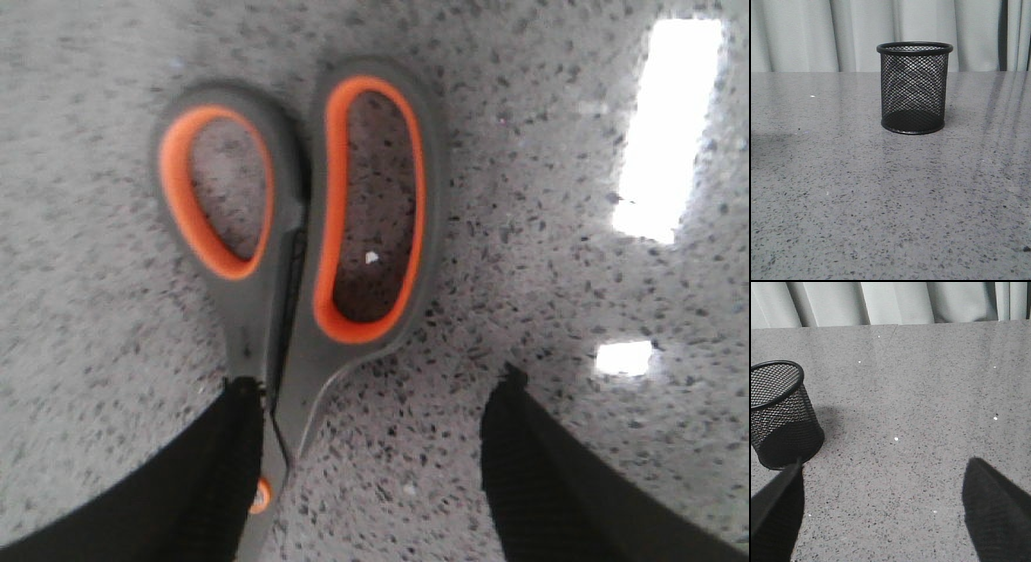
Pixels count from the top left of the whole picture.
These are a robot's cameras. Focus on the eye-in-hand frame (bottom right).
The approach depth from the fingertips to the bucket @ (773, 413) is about 20.9cm.
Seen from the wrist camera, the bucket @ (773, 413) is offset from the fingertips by 11.2cm to the left.
